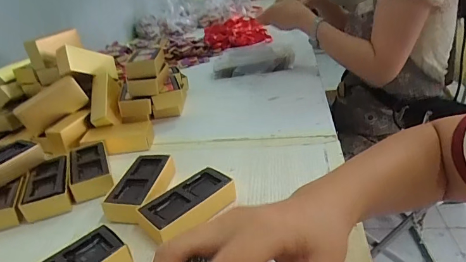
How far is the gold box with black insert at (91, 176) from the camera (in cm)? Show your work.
Edges: (81, 147), (95, 198)
Real span: about 8.2 cm
Apparent span = sqrt((95 - 81)^2 + (198 - 147)^2) = 53 px
Focal length: about 360 px
Depth = focal length * real span / apparent span = 360 * 8.2 / 53 = 55.7 cm
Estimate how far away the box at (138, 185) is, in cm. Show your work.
Edges: (166, 154), (111, 222)
Real span: about 12.0 cm
Apparent span = sqrt((166 - 111)^2 + (222 - 154)^2) = 87 px
Depth = focal length * real span / apparent span = 360 * 12.0 / 87 = 49.7 cm
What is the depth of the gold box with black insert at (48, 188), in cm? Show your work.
Edges: (44, 161), (44, 219)
Real span: about 8.4 cm
Apparent span = 219 - 161 = 58 px
Depth = focal length * real span / apparent span = 360 * 8.4 / 58 = 52.1 cm
